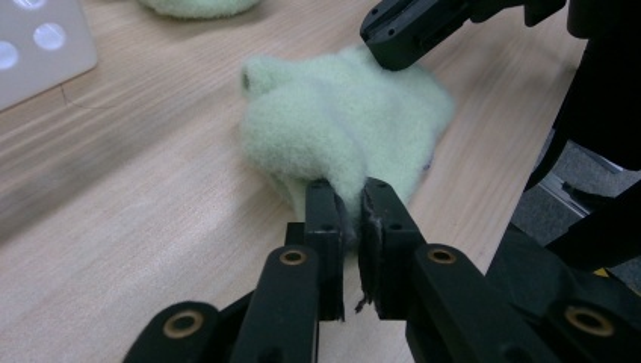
- What's the distance from my viewpoint to the spot at pixel (47,155) in cm? Tell me briefly.
- 11.1 centimeters from the camera.
- Is the spot at pixel (102,124) nearer the camera than the spot at pixel (309,152), or is it the reverse? Tell me briefly.
- Closer: the spot at pixel (309,152)
- How much distance separates the camera from the spot at pixel (452,338) in cm? Tell me briefly.
- About 4.9 centimeters from the camera.
- How far is the spot at pixel (501,161) from me, looking through this camera in cm? Tell me briefly.
- 17.4 centimeters or so.
- Let me know the depth of the spot at pixel (21,263). Give it in cm. Tell me briefly.
- 9.5 centimeters or so.
